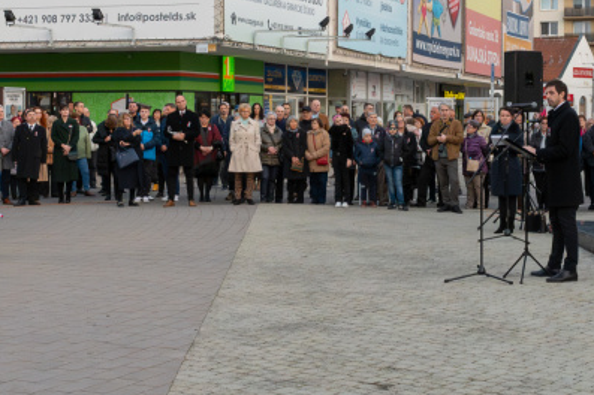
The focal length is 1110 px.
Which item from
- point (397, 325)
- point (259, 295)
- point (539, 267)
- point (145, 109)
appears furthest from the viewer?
point (145, 109)

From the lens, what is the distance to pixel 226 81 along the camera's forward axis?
31.1 meters

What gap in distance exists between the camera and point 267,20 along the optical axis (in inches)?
1205

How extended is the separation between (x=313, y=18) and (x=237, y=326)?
2595cm

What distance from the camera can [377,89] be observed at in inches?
1727

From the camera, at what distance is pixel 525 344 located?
8.09 metres

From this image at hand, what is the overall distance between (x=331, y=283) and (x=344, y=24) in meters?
25.7

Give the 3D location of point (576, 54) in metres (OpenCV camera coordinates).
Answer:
(20.12, -10.26, 78.63)

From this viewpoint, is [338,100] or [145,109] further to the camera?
[338,100]

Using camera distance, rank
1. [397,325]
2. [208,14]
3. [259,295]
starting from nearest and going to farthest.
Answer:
[397,325] < [259,295] < [208,14]

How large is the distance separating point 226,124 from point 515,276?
39.6 ft

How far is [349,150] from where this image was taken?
22.6m

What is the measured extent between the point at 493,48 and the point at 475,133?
1436 inches

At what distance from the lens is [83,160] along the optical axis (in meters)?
24.5

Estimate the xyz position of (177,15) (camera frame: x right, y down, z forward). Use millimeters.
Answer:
(-3056, -4644, 28243)

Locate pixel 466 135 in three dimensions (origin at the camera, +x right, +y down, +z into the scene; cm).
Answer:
(328, -120, 2140)

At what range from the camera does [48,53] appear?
30.8 meters

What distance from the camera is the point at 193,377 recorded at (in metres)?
7.06

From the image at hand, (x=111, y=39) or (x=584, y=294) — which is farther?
(x=111, y=39)

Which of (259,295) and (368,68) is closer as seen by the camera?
(259,295)

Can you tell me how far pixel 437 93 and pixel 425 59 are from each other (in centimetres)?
950

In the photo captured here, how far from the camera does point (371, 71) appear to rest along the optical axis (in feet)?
140

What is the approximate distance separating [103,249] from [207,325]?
19.1ft
